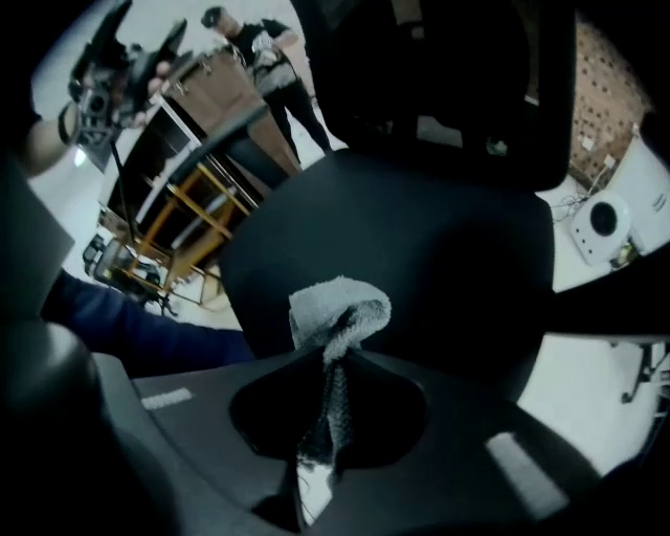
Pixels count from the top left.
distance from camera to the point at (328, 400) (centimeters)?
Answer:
Approx. 8.5 cm
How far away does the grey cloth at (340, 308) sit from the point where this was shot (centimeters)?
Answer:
Approx. 10.2 cm
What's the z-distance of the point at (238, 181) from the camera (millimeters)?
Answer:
Approx. 643 mm
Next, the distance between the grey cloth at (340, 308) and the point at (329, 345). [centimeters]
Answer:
Approx. 2.6 cm
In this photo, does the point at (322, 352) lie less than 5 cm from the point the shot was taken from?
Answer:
No
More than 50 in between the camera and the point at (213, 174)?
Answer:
No
